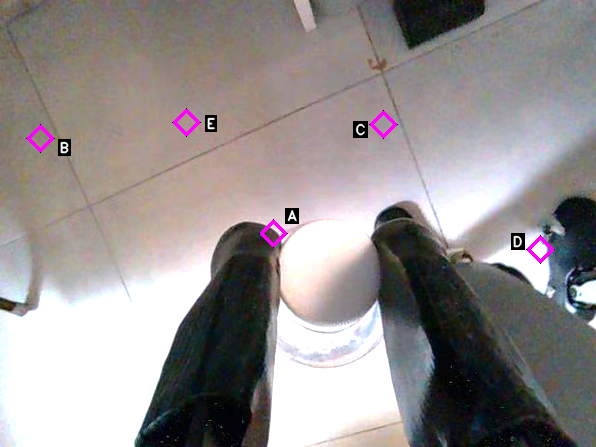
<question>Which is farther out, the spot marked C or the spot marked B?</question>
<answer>spot marked B</answer>
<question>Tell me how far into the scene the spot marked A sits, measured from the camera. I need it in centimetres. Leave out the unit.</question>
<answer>9.5</answer>
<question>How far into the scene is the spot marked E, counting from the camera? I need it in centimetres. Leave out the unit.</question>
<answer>63.1</answer>
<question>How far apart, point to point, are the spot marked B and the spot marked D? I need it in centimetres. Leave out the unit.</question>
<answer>87.3</answer>
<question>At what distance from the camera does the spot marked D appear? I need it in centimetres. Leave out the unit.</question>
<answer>57.3</answer>
